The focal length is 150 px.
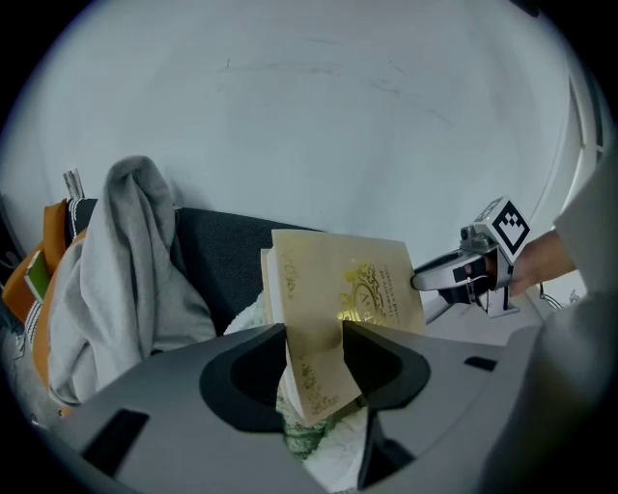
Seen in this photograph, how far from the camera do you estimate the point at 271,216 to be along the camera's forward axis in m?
0.328

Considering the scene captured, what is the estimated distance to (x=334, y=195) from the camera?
30.0 cm

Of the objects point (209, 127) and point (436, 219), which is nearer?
point (209, 127)

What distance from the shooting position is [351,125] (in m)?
0.215

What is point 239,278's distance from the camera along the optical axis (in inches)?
13.27

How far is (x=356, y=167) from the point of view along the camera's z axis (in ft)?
0.861

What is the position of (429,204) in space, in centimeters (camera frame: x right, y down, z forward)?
(29.6, -11.3, 29.9)

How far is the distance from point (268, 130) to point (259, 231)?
8.27 inches

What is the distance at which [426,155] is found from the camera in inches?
9.14

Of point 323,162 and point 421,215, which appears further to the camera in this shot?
point 421,215

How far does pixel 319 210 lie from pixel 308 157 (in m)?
0.115

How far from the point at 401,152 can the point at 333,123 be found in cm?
14.7

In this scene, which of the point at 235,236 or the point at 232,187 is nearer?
the point at 232,187

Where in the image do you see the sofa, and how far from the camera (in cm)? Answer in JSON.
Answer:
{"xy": [216, 253], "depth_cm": 31.7}

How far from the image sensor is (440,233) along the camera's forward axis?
347 millimetres

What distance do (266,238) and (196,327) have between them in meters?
0.276

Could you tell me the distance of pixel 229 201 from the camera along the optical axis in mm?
304

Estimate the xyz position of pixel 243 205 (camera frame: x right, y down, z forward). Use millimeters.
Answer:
(-154, -102, 311)
